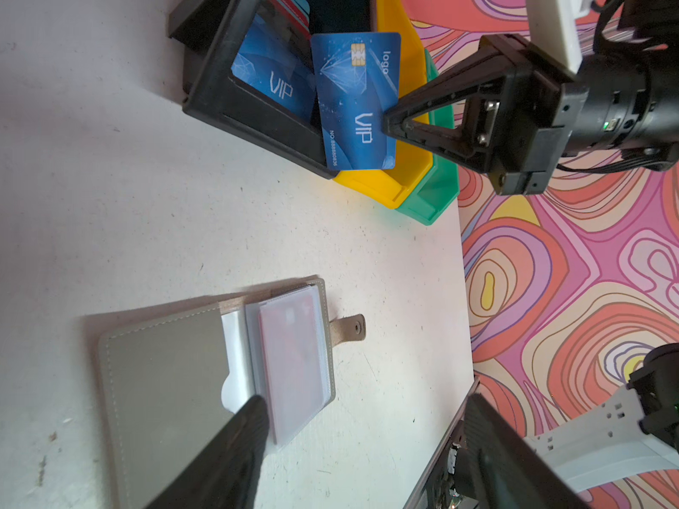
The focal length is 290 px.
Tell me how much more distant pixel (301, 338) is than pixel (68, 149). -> approximately 85 millimetres
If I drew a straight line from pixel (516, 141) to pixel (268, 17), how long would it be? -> approximately 194 millimetres
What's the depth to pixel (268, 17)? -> approximately 212 millimetres
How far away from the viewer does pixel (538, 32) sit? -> approximately 156 millimetres
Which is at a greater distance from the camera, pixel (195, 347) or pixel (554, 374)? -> pixel (554, 374)
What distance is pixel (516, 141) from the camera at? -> approximately 168 millimetres
